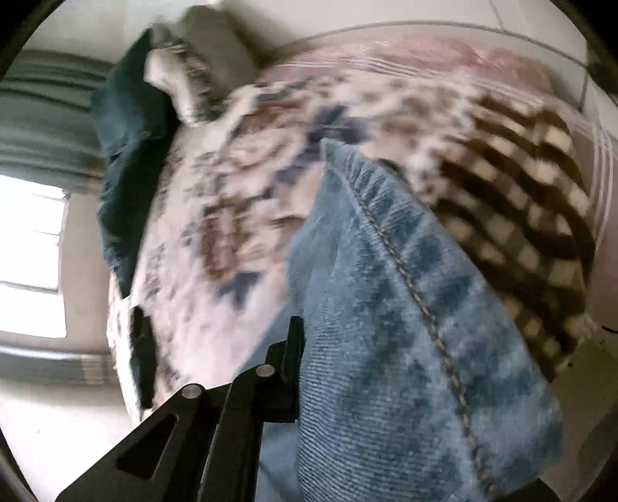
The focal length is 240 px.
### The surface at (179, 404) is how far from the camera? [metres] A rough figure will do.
Around 0.06 m

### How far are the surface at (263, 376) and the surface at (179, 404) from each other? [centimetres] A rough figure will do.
Around 3 cm

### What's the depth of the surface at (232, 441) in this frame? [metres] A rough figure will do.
Around 0.05 m

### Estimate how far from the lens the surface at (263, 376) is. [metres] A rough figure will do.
Around 0.07 m

